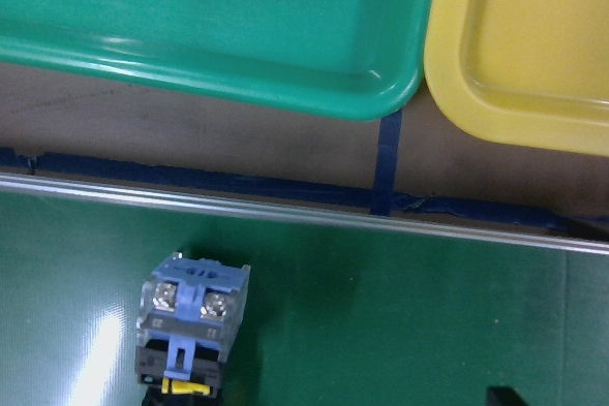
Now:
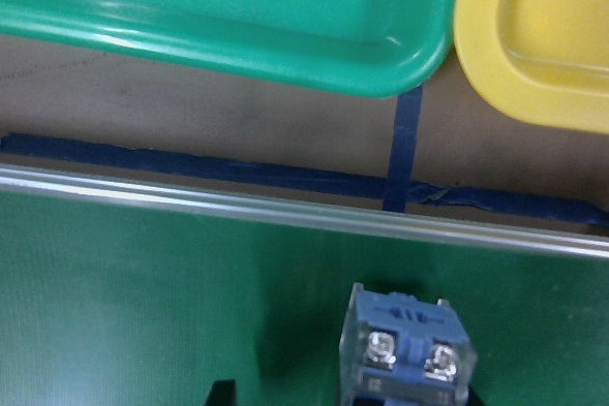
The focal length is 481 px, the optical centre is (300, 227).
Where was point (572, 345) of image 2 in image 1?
[525, 322]
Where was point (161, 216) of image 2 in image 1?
[184, 216]
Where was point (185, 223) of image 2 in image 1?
[203, 222]
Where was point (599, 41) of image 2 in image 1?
[549, 73]
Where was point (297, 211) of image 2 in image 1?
[295, 211]
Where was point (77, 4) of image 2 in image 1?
[108, 43]
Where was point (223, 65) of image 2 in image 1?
[233, 94]
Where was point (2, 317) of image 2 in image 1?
[46, 304]
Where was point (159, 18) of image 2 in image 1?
[178, 55]
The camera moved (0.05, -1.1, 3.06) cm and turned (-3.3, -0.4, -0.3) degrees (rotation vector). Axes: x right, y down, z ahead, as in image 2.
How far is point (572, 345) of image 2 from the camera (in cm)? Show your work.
Same point in image 1: (525, 322)
Lens distortion: small
Corrected for the turn = (525, 322) rotated by (3.3, 0.4, 0.3) degrees = (526, 295)
Disparity in y = 295 − 345 = -50 px
Pixels from centre = 295 − 227 = 68 px
Depth = (focal length × move down − pixels from centre × move ahead) ÷ disparity = (481 × (-1.1) − 68 × 3.06) ÷ (-50) = (-529.1 − 208.08) ÷ (-50) = -737.18 ÷ (-50) = 14.7 cm
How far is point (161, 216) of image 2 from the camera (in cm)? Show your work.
Same point in image 1: (184, 216)
Lens distortion: small
Corrected for the turn = (184, 216) rotated by (3.3, 0.4, 0.3) degrees = (187, 188)
Disparity in y = 188 − 216 = -28 px
Pixels from centre = 188 − 227 = -39 px
Depth = (focal length × move down − pixels from centre × move ahead) ÷ disparity = (481 × (-1.1) − (-39) × 3.06) ÷ (-28) = (-529.1 − (-119.34)) ÷ (-28) = -409.76 ÷ (-28) = 14.6 cm
